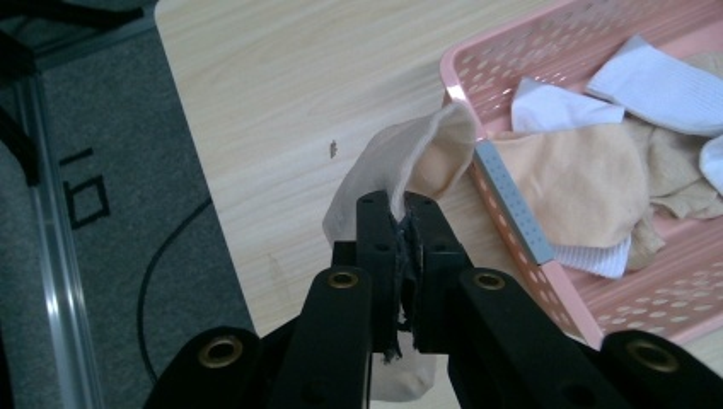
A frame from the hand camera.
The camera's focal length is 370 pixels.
Is the point at (369, 208) less than 16 centimetres from the camera? Write 1 for yes and 0 for no.
1
Is the point at (549, 99) less than 40 centimetres from the camera? Write 1 for yes and 0 for no.
1
Is the point at (566, 104) less than 15 centimetres from the camera? Write 1 for yes and 0 for no.
0
Is the point at (473, 166) less than 20 centimetres from the camera? Write 1 for yes and 0 for no.
0
Is the point at (427, 86) less than 20 centimetres from the camera? Write 1 for yes and 0 for no.
0
Is the point at (711, 150) less than 10 centimetres from the camera? Write 1 for yes and 0 for no.
0
